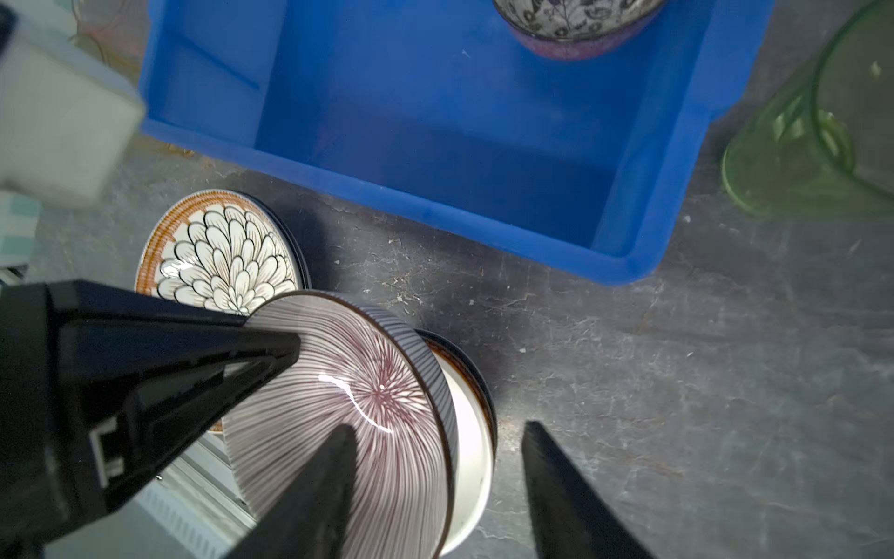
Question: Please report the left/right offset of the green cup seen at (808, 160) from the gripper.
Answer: 155 mm to the right.

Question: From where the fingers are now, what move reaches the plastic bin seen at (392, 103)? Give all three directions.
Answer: 37 mm to the left; 84 mm up; 244 mm forward.

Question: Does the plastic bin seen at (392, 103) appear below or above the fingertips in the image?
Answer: Above.

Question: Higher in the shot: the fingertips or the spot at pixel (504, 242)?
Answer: The spot at pixel (504, 242).

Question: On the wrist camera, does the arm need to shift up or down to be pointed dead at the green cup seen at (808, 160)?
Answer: Up.

